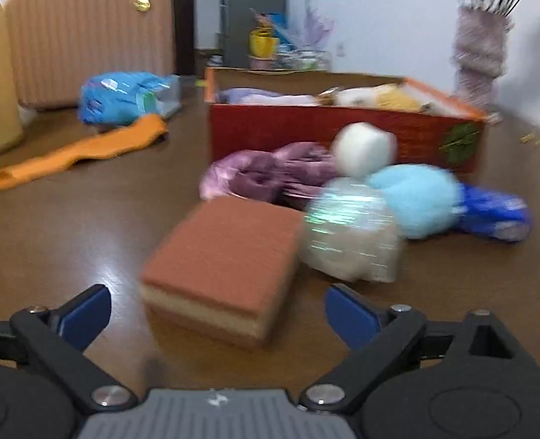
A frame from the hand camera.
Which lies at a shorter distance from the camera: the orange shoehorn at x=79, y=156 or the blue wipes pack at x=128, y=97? the orange shoehorn
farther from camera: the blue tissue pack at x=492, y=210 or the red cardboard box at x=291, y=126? the red cardboard box
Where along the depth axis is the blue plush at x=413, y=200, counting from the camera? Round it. 27 cm
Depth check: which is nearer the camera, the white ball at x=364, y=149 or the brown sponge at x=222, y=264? the brown sponge
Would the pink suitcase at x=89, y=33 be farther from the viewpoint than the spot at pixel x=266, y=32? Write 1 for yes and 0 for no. 0
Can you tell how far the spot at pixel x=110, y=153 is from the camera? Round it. 39 cm
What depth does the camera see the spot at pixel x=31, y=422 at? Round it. 4 cm
